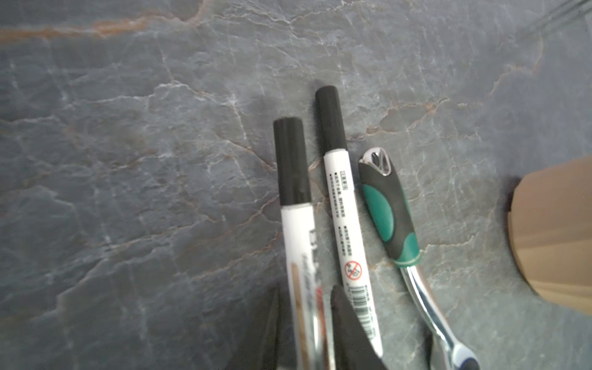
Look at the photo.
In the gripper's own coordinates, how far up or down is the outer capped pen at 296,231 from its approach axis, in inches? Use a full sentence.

The up/down offset of the outer capped pen at 296,231 from the tool axis, in the end effector's frame, is 1.2 inches up.

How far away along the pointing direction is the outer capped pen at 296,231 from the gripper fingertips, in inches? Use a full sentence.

The fingertips would draw even with the outer capped pen at 296,231 after a forward move of 0.4 inches.

